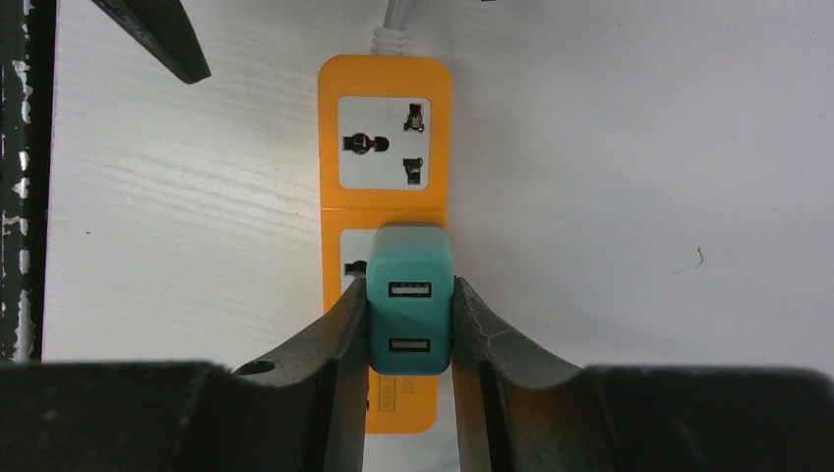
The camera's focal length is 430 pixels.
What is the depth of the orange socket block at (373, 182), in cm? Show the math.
Physical size ≈ 4.8 cm
Edge pixels: (320, 182), (447, 182)
Size in the image = 447 − 320 = 127 px
Distance = focal length × physical size ÷ size in the image = 430 × 4.8 ÷ 127 = 16.3 cm
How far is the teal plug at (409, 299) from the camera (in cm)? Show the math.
Physical size ≈ 2.5 cm
Edge pixels: (368, 299), (451, 299)
Size in the image = 451 − 368 = 83 px
Distance = focal length × physical size ÷ size in the image = 430 × 2.5 ÷ 83 = 13.0 cm
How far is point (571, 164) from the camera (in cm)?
19.7
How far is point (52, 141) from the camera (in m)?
0.180
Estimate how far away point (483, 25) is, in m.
0.180
